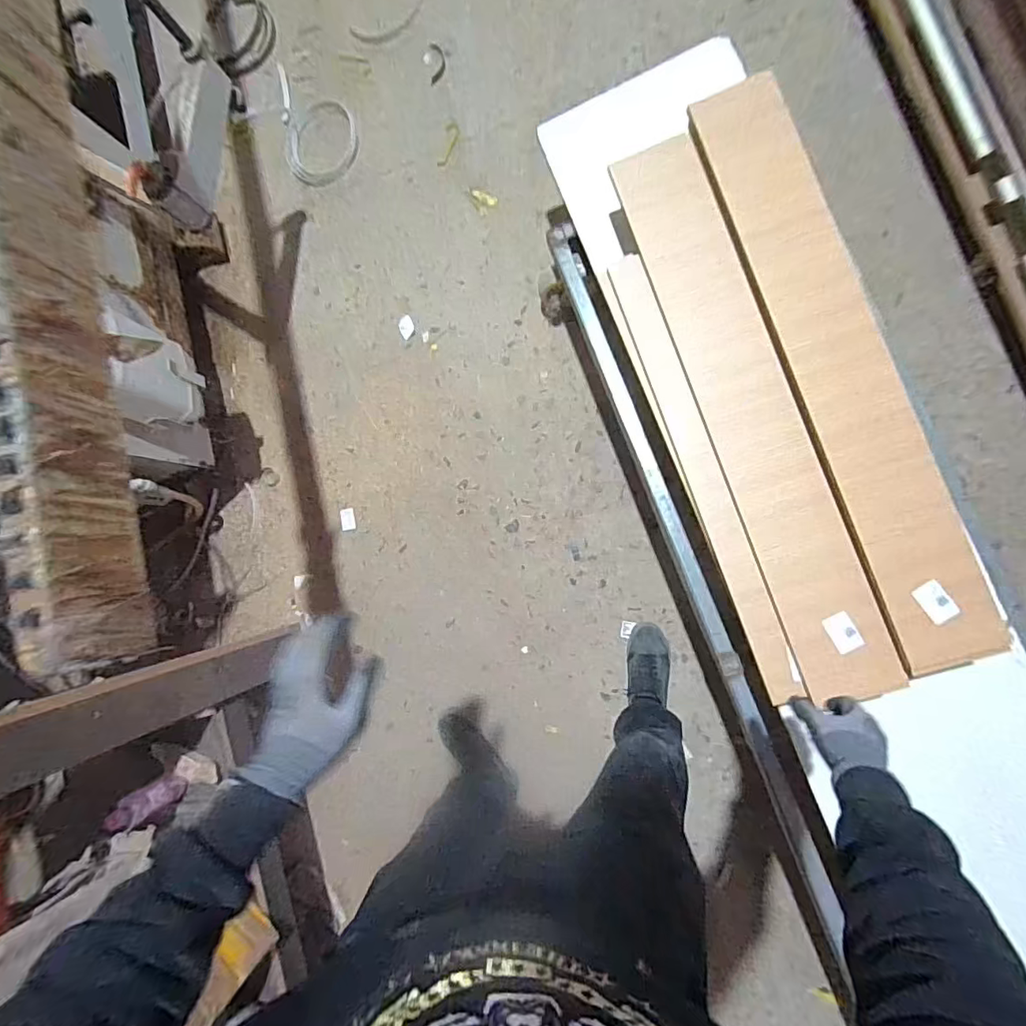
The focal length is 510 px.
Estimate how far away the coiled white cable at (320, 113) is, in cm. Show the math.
Edge pixels: (282, 64), (297, 180)
Real size ≈ 34.5 cm
Size in pixels = √((297 − 282)² + (180 − 64)²) = 117 px
Depth = focal length × real size ÷ size in pixels = 510 × 34.5 ÷ 117 = 150.4 cm
